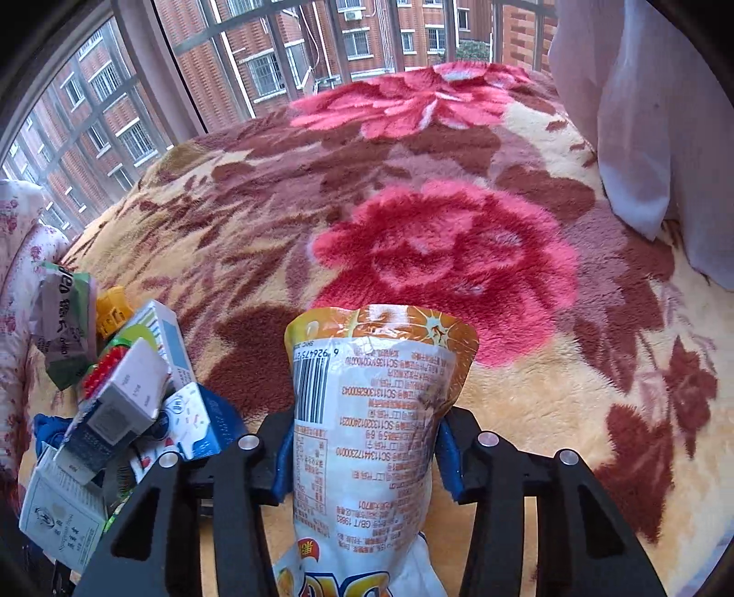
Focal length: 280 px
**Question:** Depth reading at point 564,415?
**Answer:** 12.7cm

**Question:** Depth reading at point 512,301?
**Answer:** 16.8cm

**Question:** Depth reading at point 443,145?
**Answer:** 25.4cm

